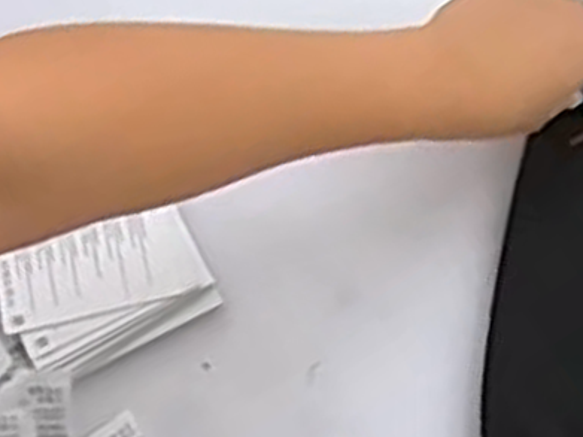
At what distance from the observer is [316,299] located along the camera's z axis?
1.970 feet

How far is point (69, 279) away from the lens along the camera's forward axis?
0.586 metres

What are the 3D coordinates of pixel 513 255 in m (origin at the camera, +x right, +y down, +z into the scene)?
(0.110, 0.018, 0.597)

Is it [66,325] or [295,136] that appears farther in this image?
[66,325]

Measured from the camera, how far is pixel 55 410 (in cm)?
58.1

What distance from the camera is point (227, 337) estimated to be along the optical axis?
1.961ft

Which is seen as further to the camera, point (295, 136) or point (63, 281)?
point (63, 281)

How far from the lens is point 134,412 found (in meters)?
0.588

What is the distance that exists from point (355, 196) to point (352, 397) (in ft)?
0.328

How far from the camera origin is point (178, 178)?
41.3cm

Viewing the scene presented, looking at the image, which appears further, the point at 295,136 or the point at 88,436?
the point at 88,436

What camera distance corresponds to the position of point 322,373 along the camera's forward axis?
1.949 ft

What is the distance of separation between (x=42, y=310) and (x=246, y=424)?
0.376 feet

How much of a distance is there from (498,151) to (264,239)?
0.417ft

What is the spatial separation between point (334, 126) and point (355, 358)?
0.183 metres

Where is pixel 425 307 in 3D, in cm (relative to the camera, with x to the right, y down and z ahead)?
(6.6, 4.4, 59.6)

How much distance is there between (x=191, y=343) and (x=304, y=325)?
5.7 cm

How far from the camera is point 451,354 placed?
589 millimetres

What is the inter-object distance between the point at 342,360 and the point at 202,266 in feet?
0.273

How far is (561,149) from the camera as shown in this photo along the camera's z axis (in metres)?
0.604

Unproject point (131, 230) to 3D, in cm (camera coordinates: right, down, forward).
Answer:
(-7.9, 0.6, 58.6)
